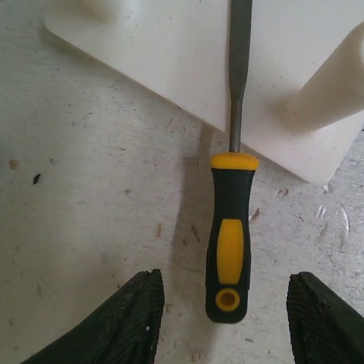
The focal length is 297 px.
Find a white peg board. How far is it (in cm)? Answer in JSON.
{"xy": [161, 53], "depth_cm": 10.8}
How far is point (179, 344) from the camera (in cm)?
12.8
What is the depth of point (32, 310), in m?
0.13
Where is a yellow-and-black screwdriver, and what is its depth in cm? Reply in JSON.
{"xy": [230, 250], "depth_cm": 10.1}
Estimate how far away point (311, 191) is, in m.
0.12
